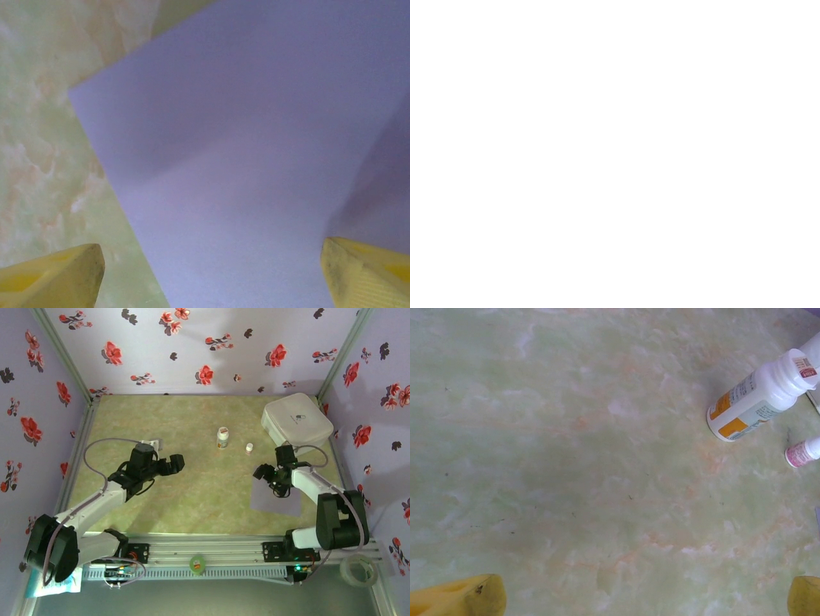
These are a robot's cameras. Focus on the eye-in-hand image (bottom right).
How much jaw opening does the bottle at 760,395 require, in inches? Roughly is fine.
roughly 2 inches
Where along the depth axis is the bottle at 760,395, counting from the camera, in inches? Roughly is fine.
11 inches from the camera.
